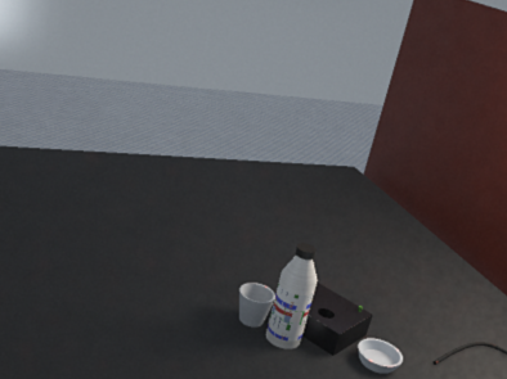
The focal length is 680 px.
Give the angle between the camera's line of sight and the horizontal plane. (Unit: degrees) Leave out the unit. 22
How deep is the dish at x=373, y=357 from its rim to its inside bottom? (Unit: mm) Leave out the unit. 15
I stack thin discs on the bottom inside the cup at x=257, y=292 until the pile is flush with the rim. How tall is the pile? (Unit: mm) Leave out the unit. 51
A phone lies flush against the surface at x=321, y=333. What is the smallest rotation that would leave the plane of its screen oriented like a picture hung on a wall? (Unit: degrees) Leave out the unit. 1
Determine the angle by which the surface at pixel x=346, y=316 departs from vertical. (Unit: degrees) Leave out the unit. 90
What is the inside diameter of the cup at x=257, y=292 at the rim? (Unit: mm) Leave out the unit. 53
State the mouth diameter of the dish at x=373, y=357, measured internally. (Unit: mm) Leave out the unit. 64
